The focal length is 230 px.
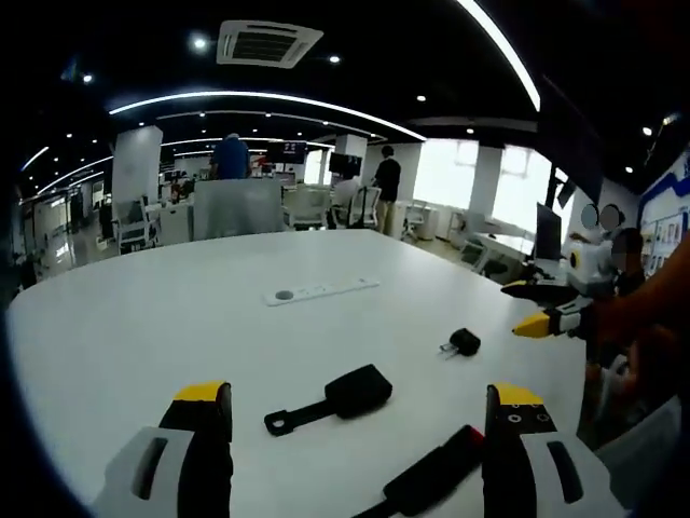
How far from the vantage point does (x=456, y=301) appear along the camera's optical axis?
0.541 metres

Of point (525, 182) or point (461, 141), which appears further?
point (461, 141)

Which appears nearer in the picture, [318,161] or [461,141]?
[461,141]

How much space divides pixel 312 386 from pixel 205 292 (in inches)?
13.31

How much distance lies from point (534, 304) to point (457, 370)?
1.608ft

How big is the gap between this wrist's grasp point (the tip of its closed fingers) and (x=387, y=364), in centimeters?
22.7

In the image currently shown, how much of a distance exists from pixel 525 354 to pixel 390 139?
634.8 centimetres

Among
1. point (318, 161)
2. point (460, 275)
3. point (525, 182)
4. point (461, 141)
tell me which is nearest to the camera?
point (460, 275)

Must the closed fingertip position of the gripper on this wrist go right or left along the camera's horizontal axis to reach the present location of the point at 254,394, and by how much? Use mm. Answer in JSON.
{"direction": "left", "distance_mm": 127}

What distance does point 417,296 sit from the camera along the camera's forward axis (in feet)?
1.795

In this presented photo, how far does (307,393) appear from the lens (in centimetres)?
25.7

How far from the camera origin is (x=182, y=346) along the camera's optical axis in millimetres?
276

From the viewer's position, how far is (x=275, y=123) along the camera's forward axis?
4.534 m

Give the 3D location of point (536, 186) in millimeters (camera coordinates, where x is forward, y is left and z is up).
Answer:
(2875, -3270, 1605)

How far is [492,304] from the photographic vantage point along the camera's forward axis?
1.780ft

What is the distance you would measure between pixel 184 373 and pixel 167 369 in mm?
34

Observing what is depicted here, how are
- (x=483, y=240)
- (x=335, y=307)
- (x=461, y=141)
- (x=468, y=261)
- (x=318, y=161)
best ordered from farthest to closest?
(x=318, y=161)
(x=461, y=141)
(x=468, y=261)
(x=483, y=240)
(x=335, y=307)

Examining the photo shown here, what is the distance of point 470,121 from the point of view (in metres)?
3.098

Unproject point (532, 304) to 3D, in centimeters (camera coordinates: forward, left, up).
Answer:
(56.8, -57.5, -9.4)

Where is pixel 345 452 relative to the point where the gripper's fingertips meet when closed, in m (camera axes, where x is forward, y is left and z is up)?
(0.071, 0.012, -0.127)

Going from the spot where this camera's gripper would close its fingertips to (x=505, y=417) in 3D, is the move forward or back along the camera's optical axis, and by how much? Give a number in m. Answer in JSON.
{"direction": "back", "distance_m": 0.054}

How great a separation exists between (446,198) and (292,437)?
508.8cm

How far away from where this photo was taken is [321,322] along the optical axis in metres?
0.406

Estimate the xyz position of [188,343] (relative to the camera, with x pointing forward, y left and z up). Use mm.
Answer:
(286, 268, -110)

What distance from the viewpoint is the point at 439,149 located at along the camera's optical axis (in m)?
4.418

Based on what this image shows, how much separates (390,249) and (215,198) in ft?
2.726

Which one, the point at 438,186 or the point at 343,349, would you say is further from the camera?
the point at 438,186
